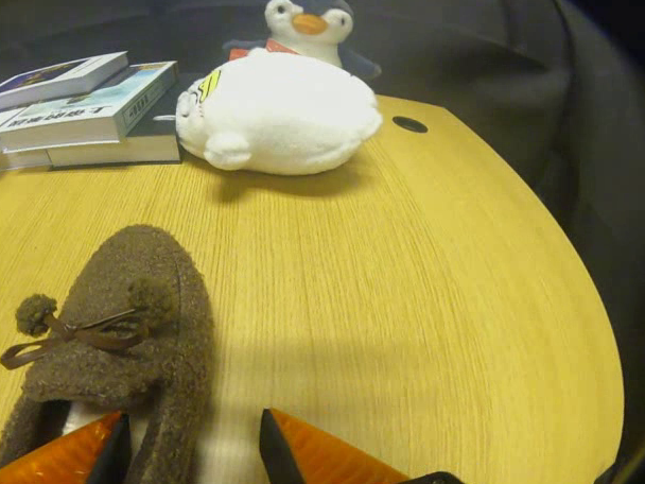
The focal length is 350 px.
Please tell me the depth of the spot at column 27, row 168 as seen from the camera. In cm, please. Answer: 29.9
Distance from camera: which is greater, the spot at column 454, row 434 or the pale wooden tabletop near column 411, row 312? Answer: pale wooden tabletop near column 411, row 312
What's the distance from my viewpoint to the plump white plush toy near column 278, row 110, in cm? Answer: 27.4
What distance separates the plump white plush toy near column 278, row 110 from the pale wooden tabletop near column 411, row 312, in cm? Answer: 20.5
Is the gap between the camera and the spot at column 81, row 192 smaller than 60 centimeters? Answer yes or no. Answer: Yes
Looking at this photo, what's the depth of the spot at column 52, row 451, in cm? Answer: 6.9
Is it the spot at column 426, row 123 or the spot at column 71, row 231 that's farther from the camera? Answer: spot at column 426, row 123
